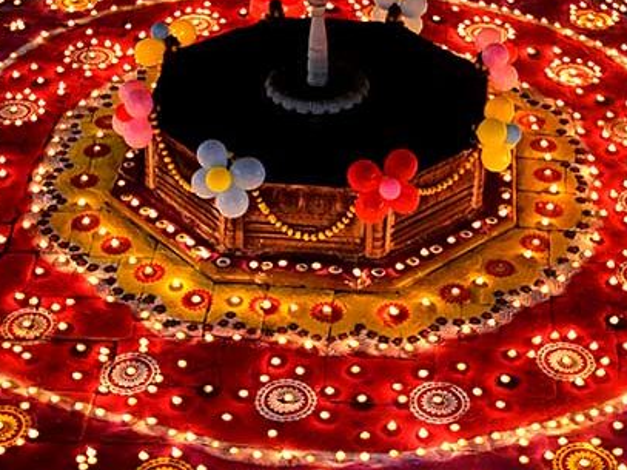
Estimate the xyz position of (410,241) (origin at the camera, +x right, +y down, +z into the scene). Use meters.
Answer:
(0.82, 0.05, 11.96)

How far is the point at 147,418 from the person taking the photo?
10.4 meters

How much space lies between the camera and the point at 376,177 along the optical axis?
1112 centimetres

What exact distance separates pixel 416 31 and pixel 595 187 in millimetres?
2286

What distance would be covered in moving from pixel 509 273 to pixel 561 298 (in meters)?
0.50

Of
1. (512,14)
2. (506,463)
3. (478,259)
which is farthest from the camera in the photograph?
(512,14)

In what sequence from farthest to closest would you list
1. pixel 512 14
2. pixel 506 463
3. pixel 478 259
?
pixel 512 14
pixel 478 259
pixel 506 463

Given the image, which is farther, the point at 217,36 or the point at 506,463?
the point at 217,36

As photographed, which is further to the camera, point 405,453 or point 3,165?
point 3,165

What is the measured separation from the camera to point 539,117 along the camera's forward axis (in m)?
13.7

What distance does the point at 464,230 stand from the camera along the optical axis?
12.1 meters

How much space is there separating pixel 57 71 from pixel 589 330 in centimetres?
616

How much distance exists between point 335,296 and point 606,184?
118 inches

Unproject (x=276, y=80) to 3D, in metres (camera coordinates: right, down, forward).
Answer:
(-0.32, -1.34, 12.30)

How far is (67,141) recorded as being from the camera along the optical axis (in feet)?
43.6

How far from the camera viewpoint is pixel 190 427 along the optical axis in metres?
10.4

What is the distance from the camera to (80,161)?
13.0 metres

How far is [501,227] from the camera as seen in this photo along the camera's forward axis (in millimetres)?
12186

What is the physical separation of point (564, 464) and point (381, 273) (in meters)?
2.43

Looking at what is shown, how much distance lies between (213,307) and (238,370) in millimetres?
753

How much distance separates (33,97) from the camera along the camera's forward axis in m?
13.9

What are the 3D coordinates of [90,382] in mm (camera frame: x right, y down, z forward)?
(-1704, 1128, 10719)

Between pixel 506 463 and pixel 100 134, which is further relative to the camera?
pixel 100 134
